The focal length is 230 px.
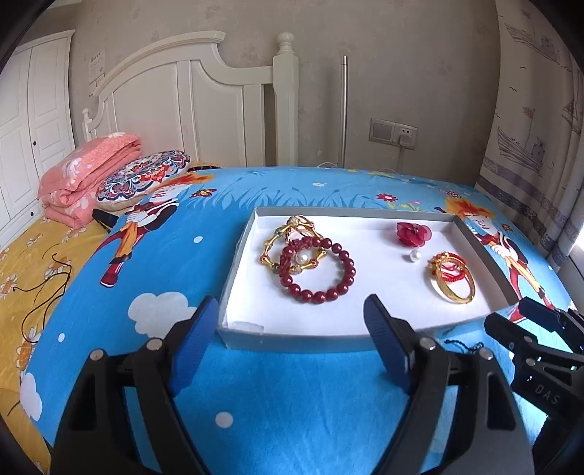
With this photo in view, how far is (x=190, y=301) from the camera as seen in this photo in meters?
0.193

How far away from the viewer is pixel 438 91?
52.0 centimetres

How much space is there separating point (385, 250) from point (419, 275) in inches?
2.03

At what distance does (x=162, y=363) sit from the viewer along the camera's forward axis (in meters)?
0.063

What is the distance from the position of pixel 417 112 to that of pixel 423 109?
1.21 inches

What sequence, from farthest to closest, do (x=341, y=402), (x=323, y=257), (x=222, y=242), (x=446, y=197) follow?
(x=446, y=197), (x=222, y=242), (x=323, y=257), (x=341, y=402)

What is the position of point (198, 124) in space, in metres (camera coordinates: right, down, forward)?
(-0.383, -0.482, 0.784)

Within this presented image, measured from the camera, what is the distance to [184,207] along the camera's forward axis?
0.339 m

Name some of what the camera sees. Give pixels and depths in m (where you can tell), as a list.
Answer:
- folded pink blanket (83, 179)
- curtain (536, 146)
- dark red bead bracelet (330, 281)
- gold chain bracelet (271, 242)
- gold bangle (454, 292)
- pearl (415, 256): 0.234 m

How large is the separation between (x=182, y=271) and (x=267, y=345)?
136 mm

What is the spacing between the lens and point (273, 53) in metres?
0.598

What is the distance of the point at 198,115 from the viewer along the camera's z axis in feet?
2.497

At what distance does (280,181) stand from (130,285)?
0.307 m

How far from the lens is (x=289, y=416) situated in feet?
0.380

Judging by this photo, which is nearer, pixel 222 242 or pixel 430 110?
pixel 222 242

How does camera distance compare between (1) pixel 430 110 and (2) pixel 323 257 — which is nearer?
(2) pixel 323 257

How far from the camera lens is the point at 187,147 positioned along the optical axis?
858 millimetres

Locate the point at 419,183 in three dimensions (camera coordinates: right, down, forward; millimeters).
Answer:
(289, -129, 435)
